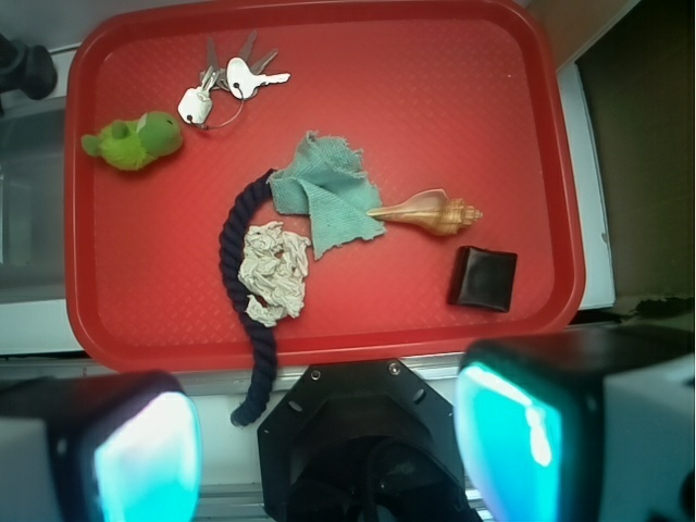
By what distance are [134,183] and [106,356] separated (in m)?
0.138

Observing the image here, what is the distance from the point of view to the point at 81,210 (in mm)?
275

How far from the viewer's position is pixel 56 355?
28.6 cm

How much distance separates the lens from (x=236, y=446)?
273 millimetres

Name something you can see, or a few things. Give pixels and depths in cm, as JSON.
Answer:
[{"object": "seashell", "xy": [430, 212], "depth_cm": 26.8}, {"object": "crumpled white rag", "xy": [274, 272], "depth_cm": 26.6}, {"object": "red tray", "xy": [522, 131], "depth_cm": 29.4}, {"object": "small black box", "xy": [484, 278], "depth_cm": 26.5}, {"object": "pale teal cloth", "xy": [324, 194], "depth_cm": 25.9}, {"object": "green animal", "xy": [136, 140], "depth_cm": 25.4}]

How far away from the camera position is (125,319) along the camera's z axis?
0.910ft

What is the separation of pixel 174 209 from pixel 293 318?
12.8 cm

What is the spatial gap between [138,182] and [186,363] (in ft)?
0.493

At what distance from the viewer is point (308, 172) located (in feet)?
0.828

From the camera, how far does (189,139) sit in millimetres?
287

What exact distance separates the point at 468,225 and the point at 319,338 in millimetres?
144

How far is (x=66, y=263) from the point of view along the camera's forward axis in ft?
0.882

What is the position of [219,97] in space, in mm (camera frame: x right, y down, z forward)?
(-92, -139, 290)

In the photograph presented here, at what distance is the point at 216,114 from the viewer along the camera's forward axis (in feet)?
0.947

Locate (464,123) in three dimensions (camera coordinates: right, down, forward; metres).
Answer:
(0.112, -0.119, 0.293)
